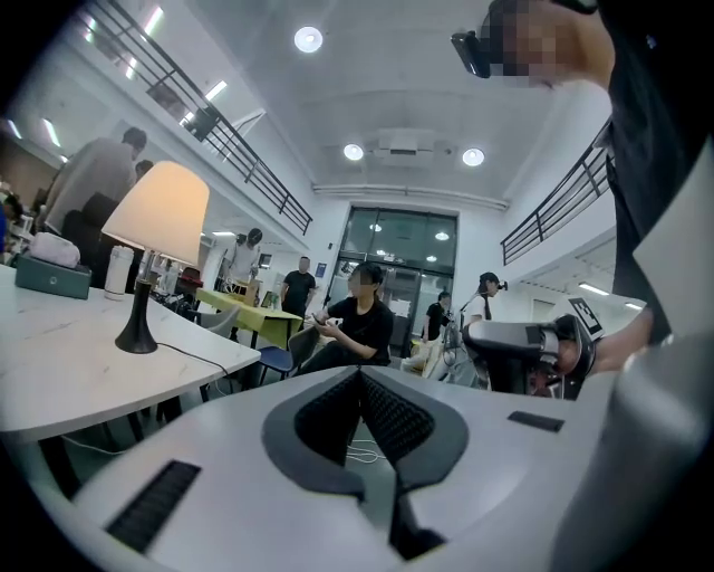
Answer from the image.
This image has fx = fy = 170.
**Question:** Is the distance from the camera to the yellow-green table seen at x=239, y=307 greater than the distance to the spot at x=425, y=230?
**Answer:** no

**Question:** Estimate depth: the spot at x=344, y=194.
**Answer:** Depth: 494.3 centimetres.

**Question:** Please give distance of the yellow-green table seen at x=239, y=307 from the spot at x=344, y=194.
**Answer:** It comes to 498.6 centimetres.

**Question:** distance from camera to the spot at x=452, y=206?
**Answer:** About 431.3 centimetres.

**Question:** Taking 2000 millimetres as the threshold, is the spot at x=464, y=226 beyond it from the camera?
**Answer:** yes

